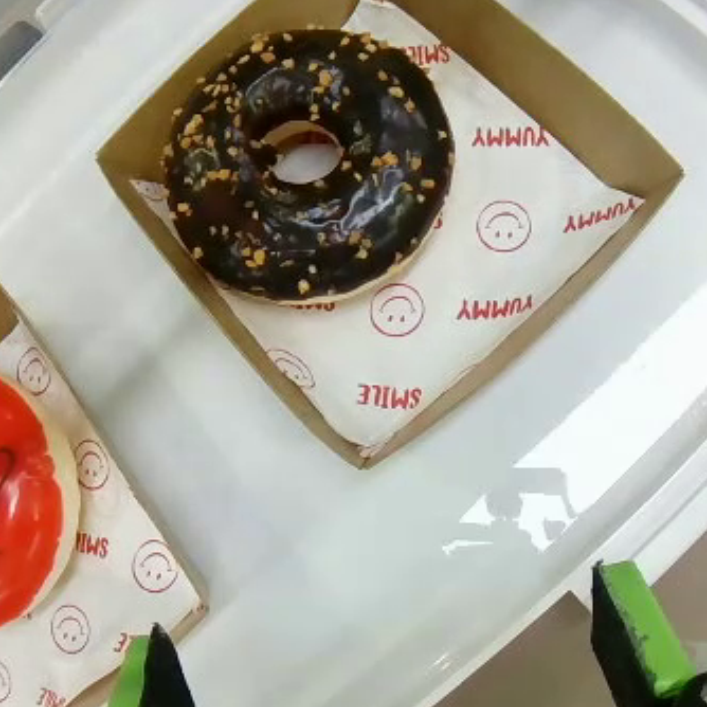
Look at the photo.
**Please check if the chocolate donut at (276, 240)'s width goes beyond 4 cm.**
yes

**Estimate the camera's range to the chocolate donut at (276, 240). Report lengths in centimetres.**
22.5 cm or so.

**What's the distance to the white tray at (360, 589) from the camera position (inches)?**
About 9.2 in from the camera.

